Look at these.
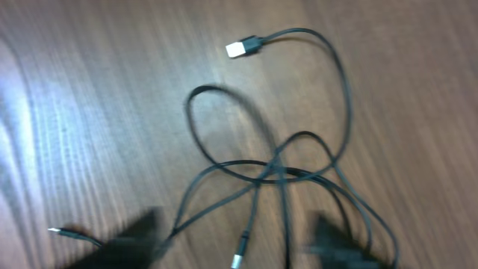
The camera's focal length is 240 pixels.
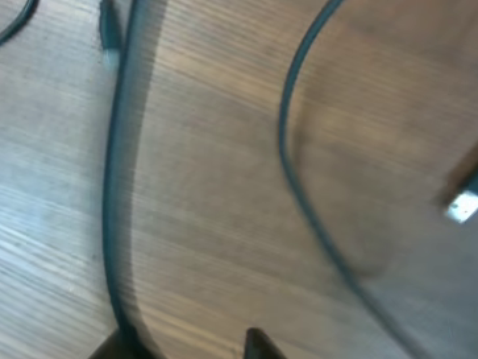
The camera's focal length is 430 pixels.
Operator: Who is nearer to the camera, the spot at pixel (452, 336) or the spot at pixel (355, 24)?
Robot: That would be the spot at pixel (355, 24).
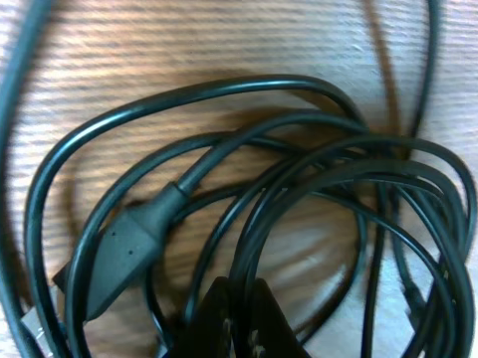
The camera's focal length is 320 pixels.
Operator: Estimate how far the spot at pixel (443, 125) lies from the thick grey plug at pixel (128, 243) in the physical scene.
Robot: Around 117 mm.
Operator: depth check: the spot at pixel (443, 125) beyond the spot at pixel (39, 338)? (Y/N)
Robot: Y
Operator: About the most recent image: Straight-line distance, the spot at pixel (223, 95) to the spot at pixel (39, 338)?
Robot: The distance is about 79 mm.
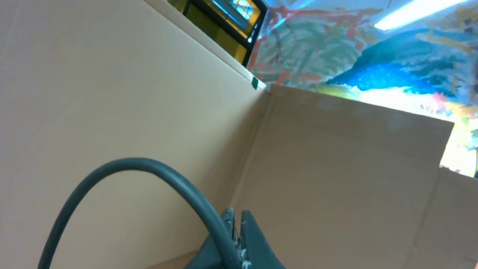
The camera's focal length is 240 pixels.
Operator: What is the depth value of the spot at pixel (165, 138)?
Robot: The spot at pixel (165, 138) sits about 673 mm away.
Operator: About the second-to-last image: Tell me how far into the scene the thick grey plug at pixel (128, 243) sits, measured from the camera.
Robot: Around 78 mm.
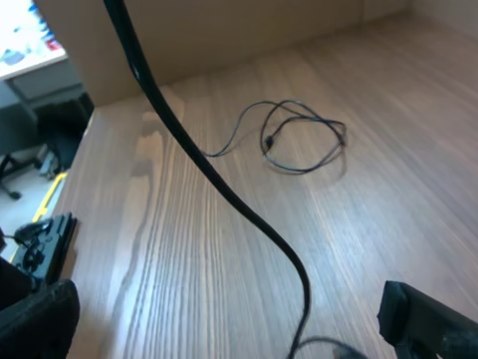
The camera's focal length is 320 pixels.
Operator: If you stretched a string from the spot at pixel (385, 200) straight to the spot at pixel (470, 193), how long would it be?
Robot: My estimate is 89 mm.
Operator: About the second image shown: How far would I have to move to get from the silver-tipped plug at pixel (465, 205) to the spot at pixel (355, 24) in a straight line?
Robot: That's roughly 104 mm.
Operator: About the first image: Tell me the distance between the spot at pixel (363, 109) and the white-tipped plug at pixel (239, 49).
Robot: Best guess: 142 mm.
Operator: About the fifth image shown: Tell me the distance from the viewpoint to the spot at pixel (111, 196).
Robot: Maybe 531 mm.
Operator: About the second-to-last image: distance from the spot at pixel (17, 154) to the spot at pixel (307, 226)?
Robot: They're about 831 mm apart.
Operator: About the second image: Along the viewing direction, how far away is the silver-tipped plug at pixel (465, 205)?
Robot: I'd estimate 223 mm.
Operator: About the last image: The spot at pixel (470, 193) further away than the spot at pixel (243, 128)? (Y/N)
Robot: N
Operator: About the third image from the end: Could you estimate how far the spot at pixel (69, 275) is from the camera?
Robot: The spot at pixel (69, 275) sits about 76 mm away.
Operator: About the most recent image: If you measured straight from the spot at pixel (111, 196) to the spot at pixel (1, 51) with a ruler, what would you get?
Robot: 1926 mm or so.
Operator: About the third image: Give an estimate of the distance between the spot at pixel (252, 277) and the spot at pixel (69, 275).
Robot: Estimated: 46 mm.
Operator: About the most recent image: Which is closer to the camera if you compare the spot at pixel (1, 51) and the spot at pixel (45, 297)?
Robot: It looks like the spot at pixel (45, 297) is nearer.
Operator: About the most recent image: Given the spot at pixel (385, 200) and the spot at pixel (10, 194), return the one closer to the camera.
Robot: The closer one is the spot at pixel (385, 200).
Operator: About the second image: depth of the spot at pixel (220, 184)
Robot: Estimated at 227 mm.
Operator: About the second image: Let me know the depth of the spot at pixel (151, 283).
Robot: 248 mm.
